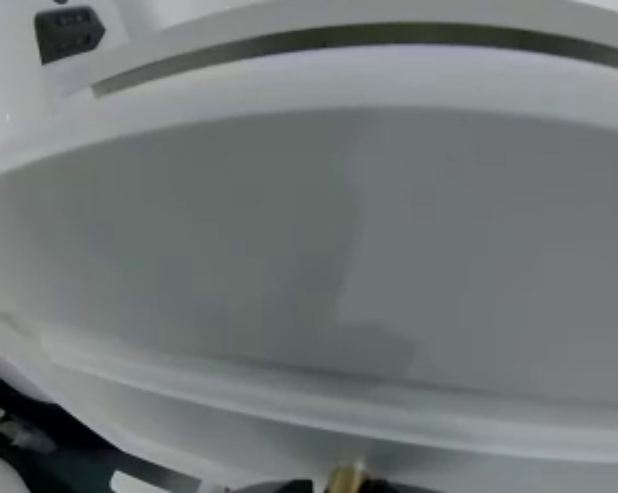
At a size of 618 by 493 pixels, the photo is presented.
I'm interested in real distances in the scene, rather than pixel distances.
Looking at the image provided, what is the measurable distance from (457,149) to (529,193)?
0.01 m

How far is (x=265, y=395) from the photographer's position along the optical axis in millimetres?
92

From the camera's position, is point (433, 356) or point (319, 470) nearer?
point (433, 356)

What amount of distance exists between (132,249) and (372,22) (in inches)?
5.09

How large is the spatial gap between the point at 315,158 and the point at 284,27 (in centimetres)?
11.9

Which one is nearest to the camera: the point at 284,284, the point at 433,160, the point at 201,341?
the point at 433,160

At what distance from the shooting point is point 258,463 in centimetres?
11.2

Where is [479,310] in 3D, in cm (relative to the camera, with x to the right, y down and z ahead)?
(3.2, 1.1, 5.7)

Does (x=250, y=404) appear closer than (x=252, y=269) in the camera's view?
No

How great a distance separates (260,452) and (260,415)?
2.6 centimetres

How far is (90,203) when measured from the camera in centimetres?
7.9

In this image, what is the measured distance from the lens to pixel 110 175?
0.07 meters

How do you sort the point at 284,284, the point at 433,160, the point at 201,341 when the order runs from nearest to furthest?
1. the point at 433,160
2. the point at 284,284
3. the point at 201,341

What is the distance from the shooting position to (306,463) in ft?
0.33

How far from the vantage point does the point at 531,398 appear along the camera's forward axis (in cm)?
6.1

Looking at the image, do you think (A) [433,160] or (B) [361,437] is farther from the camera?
(B) [361,437]

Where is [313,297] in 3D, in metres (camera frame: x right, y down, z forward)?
(0.001, 0.011, 0.070)

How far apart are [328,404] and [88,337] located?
0.09 metres

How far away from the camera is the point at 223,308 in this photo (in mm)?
82

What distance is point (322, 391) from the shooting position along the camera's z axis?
0.277ft

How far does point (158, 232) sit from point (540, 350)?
8.8 centimetres

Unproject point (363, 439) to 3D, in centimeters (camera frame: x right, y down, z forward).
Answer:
(1.6, 5.7, 8.6)

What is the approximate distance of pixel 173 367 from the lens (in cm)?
10.1
